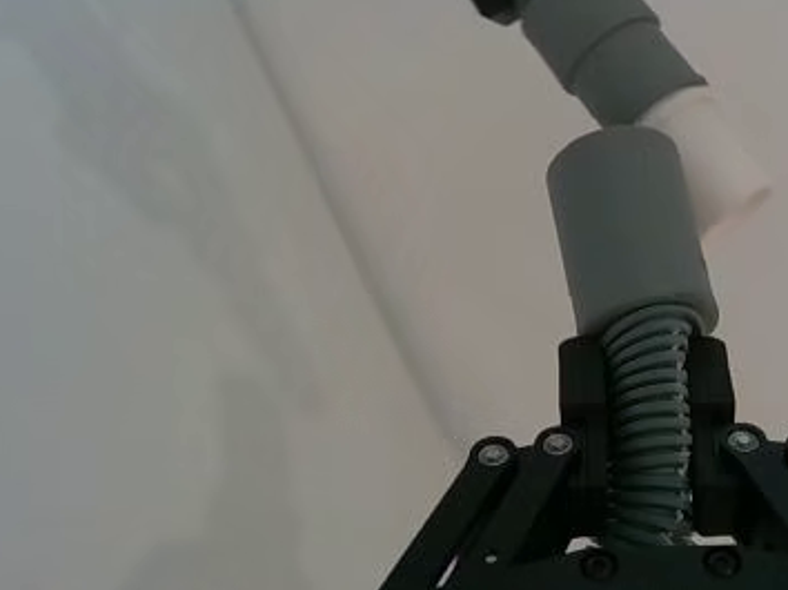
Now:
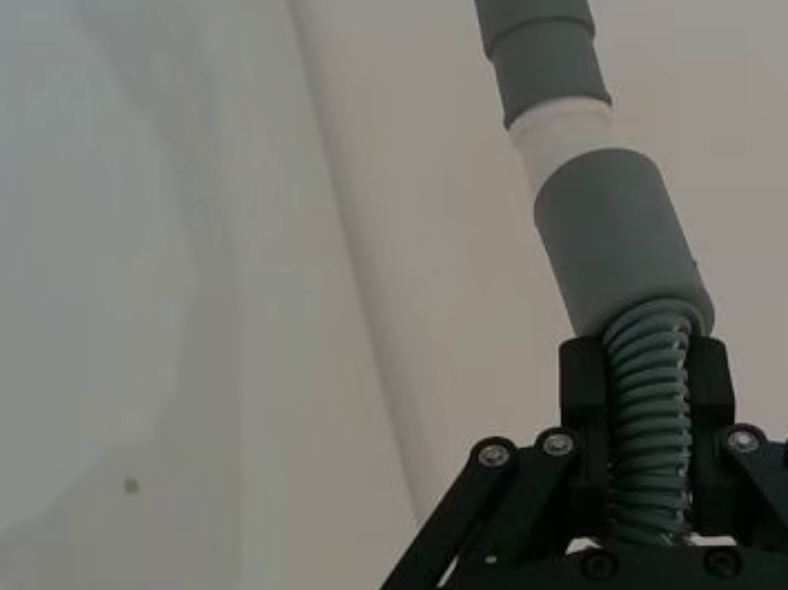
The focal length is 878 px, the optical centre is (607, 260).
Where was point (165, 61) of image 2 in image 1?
[150, 169]
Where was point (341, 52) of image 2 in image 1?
[322, 129]
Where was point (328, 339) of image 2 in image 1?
[378, 424]
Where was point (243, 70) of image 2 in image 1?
[230, 164]
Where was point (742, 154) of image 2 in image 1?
[755, 145]
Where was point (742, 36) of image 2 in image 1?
[726, 28]
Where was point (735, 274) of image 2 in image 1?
[778, 268]
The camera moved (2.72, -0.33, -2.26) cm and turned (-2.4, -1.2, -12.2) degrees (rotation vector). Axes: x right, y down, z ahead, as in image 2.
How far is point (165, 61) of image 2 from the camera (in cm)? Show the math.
Match in image 1: (150, 169)
Lens distortion: small
Without the rotation = (150, 169) rotated by (2.4, 1.2, 12.2) degrees = (203, 40)
Disparity in x = 203 - 165 = 38 px
Pixels from centre = 203 - 607 = -404 px
Depth = (focal length · move right - pixels from centre · move ahead) / disparity = (878 · 2.72 - (-404) · (-2.26)) / 38 = (2388.16 - 913.04) / 38 = 1475.12 / 38 = 38.8 cm
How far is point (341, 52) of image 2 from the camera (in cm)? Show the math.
Match in image 1: (322, 129)
Lens distortion: small
Without the rotation = (322, 129) rotated by (2.4, 1.2, 12.2) degrees = (378, 37)
Disparity in x = 378 - 341 = 37 px
Pixels from centre = 378 - 607 = -229 px
Depth = (focal length · move right - pixels from centre · move ahead) / disparity = (878 · 2.72 - (-229) · (-2.26)) / 37 = (2388.16 - 517.54) / 37 = 1870.62 / 37 = 50.6 cm
